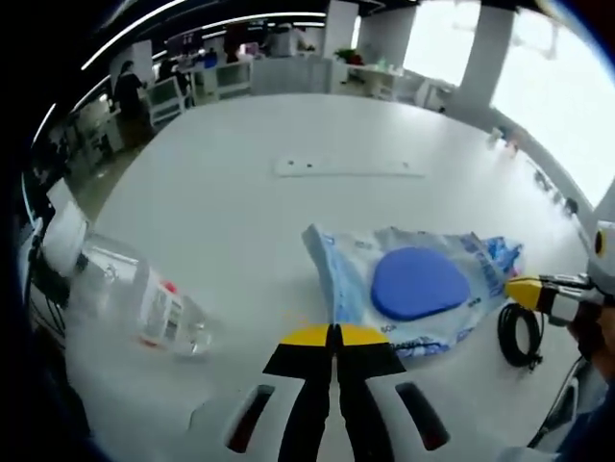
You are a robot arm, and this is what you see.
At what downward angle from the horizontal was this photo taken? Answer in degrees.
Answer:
51 deg.
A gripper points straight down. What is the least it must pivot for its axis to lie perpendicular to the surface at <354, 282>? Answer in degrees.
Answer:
19 deg.
